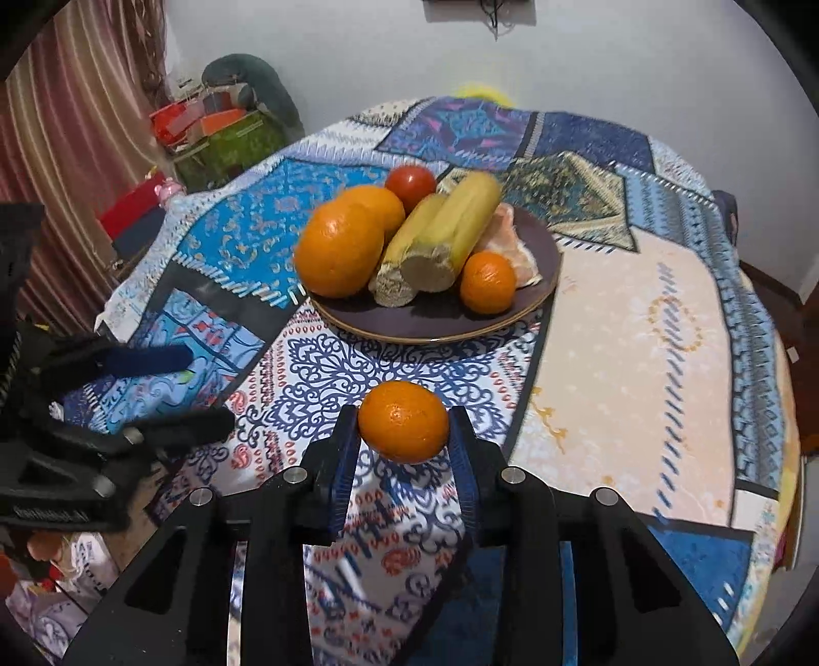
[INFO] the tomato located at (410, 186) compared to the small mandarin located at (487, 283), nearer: the small mandarin
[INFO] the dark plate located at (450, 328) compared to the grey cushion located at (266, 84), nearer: the dark plate
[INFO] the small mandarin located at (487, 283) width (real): 3.3 cm
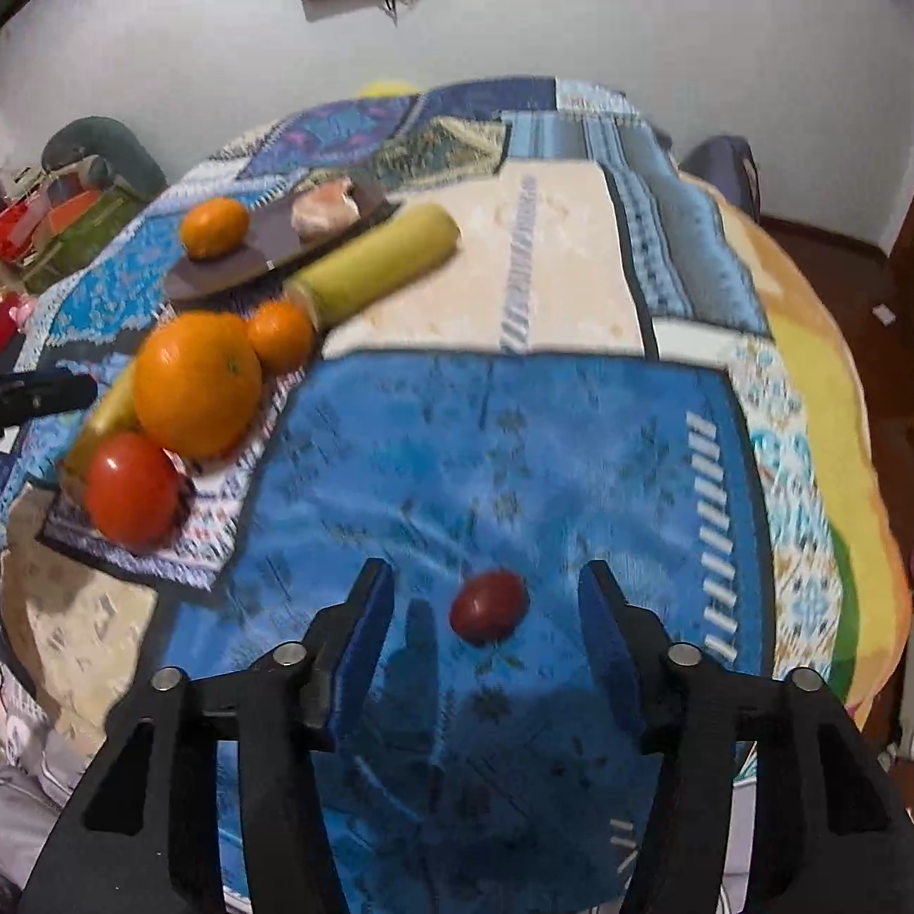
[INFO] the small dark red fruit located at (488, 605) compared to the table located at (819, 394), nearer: the small dark red fruit
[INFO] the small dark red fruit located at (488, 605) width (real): 2.2 cm
